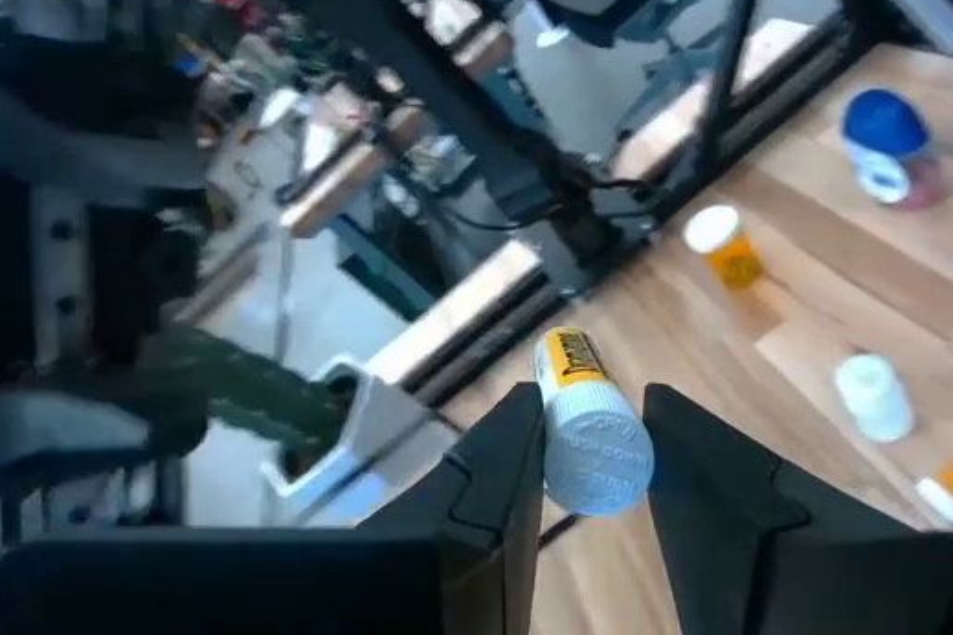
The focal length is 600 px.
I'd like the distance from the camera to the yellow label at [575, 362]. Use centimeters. 12.0 centimeters
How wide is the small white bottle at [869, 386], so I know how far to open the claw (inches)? 1.3 inches
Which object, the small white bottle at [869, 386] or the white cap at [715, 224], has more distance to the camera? the white cap
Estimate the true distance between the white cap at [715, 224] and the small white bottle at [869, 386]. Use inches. 7.8 inches
